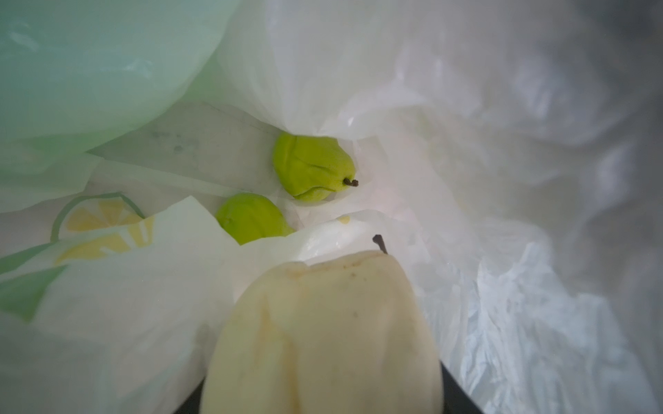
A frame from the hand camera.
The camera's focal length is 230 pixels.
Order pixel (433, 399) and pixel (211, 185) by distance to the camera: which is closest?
pixel (433, 399)
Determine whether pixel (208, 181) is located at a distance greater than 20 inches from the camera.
nope
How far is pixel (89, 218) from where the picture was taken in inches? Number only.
7.0
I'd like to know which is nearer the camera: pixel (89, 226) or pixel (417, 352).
pixel (417, 352)
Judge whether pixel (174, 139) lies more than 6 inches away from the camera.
yep
